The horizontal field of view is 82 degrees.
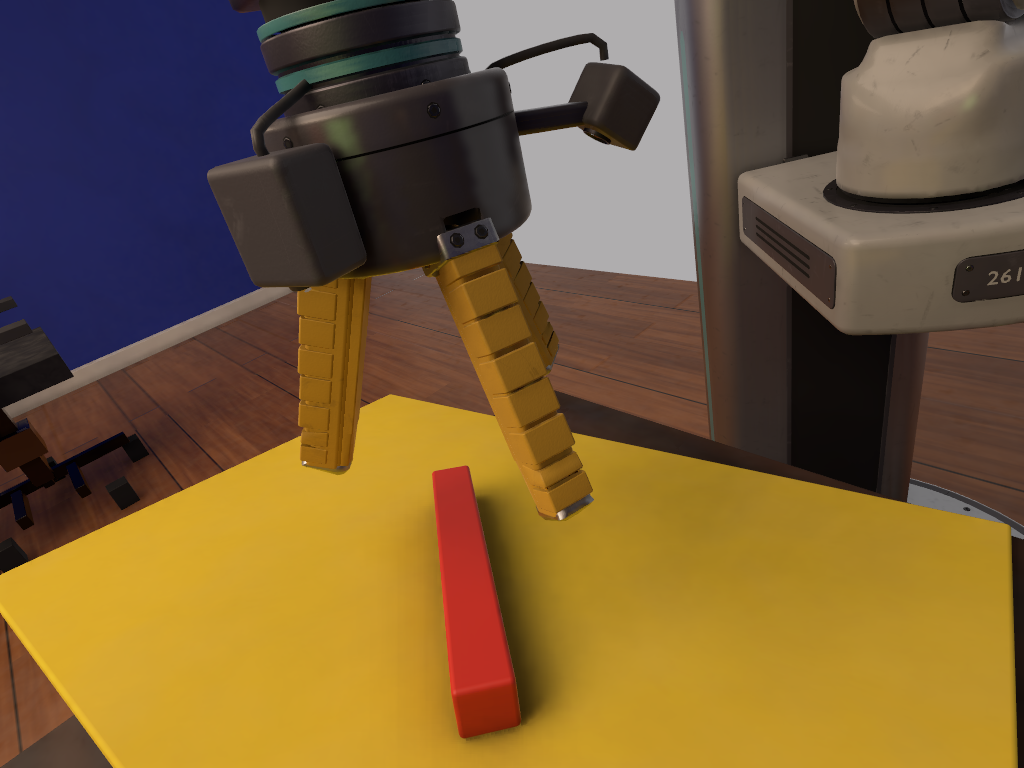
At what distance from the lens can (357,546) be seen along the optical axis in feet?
1.035

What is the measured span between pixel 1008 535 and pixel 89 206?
12.433ft

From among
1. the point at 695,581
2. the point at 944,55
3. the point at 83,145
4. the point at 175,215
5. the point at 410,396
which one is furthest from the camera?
the point at 175,215

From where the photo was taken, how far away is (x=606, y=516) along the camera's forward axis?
317 millimetres

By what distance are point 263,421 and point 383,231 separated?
2.269 metres

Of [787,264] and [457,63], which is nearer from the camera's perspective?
[457,63]

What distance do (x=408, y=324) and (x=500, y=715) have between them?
8.684ft

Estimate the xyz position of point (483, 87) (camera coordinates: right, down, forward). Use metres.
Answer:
(-0.009, -0.089, 0.176)

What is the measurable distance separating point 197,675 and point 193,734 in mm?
31

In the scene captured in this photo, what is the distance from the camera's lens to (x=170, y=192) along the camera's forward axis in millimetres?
3247

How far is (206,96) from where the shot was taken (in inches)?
128.35

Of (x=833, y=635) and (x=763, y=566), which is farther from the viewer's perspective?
(x=763, y=566)

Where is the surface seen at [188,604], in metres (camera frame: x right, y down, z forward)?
(-0.158, 0.108, 0.285)

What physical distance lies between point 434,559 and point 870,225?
1.260ft

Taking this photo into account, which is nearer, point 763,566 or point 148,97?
point 763,566

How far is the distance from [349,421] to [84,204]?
3603mm

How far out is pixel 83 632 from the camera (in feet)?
0.899

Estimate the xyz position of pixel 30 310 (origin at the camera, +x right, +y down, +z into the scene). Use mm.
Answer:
(-2434, -371, 2954)

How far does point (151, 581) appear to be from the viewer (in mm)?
306

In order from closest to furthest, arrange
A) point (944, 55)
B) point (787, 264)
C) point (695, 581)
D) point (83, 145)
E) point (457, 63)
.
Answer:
point (457, 63) → point (695, 581) → point (944, 55) → point (787, 264) → point (83, 145)

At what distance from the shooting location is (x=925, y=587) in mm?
244

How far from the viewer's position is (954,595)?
238mm

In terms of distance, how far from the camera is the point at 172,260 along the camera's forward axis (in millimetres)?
3327
